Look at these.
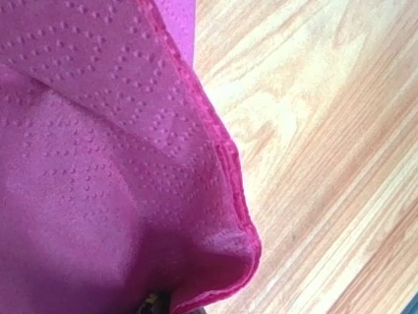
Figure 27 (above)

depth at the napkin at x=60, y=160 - 0.109 m
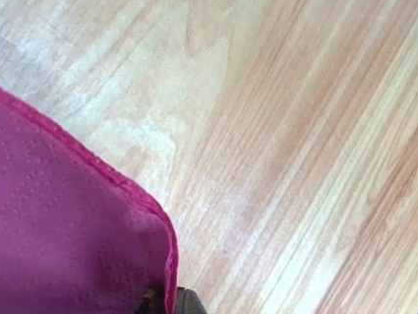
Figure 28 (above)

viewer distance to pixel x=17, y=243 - 0.126 m
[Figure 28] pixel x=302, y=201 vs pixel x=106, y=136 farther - Pixel x=302, y=201
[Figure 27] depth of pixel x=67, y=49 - 0.098 m
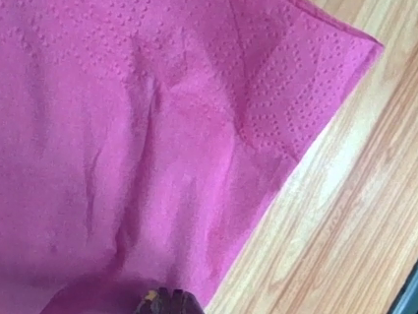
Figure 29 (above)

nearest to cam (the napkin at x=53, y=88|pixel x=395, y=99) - The napkin at x=53, y=88
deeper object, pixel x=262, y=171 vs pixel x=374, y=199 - Pixel x=374, y=199
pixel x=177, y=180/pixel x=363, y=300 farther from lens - Pixel x=363, y=300
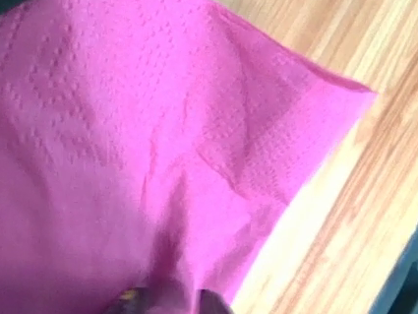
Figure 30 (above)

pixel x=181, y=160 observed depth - 0.153 m
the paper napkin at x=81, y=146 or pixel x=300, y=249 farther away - Pixel x=300, y=249
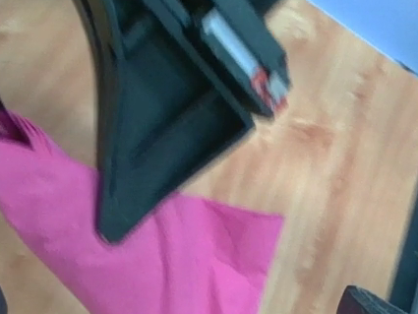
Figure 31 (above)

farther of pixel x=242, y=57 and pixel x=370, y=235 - Pixel x=370, y=235
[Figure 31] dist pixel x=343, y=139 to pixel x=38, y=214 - 0.384 m
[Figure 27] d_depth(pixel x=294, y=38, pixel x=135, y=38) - 0.059 m
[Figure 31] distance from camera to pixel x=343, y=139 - 0.598 m
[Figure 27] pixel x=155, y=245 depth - 0.121 m
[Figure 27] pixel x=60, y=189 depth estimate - 0.111 m
